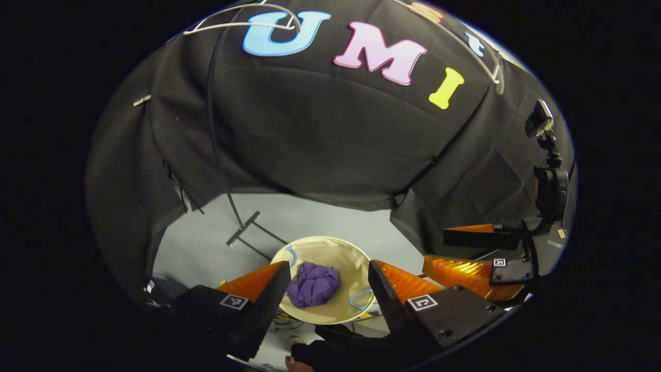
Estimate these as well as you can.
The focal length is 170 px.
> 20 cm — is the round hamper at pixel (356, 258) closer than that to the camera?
Nope.
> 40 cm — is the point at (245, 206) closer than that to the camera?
Nope.
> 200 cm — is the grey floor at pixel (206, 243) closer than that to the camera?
Yep.
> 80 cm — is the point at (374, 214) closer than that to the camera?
Nope.
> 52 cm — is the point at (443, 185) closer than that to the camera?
Nope.
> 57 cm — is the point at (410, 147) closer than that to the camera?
Nope.
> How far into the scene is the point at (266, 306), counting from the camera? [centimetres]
7.6
